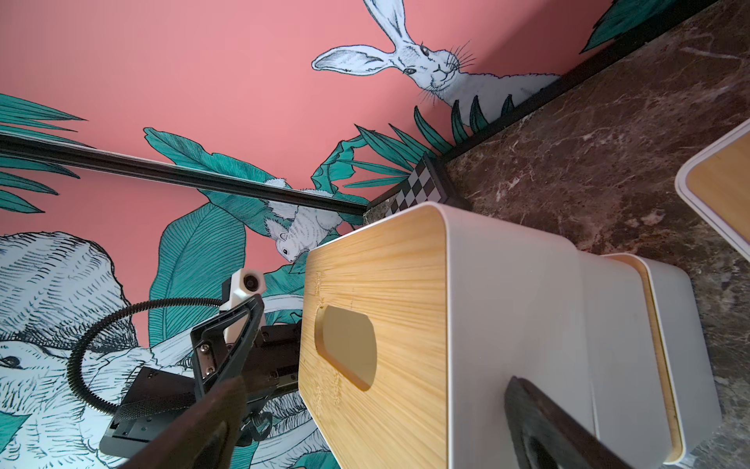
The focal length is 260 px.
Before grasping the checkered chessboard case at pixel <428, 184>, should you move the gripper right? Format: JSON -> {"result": true}
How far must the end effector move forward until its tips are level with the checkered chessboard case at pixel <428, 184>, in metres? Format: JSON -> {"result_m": 0.428}
